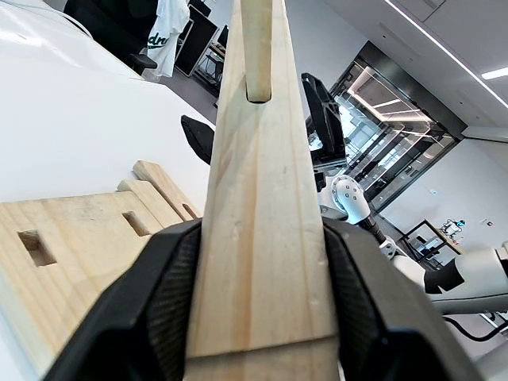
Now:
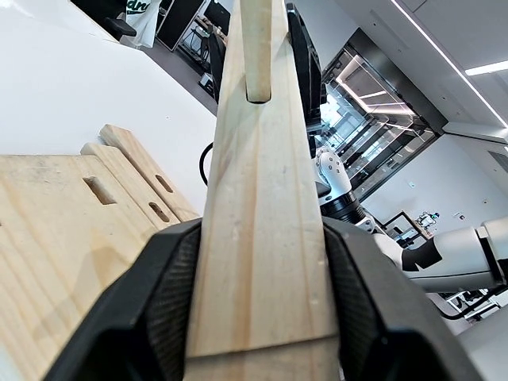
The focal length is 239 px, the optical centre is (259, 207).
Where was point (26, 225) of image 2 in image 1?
[77, 261]
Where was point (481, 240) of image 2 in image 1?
[502, 261]
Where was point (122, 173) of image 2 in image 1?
[153, 205]
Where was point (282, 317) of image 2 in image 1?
moved
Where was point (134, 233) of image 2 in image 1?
hidden
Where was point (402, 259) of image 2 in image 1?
[425, 281]
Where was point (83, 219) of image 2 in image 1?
[124, 251]
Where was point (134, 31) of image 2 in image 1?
[155, 64]
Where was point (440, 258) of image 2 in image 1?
[462, 280]
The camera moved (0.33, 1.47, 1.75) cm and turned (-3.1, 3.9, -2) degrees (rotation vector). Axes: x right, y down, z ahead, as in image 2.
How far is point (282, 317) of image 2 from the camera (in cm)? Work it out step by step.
Same point in image 1: it moved, so can't triangulate
Depth: about 6.5 cm
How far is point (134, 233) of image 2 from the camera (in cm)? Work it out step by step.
Same point in image 1: hidden, so can't triangulate
Depth: about 22.3 cm
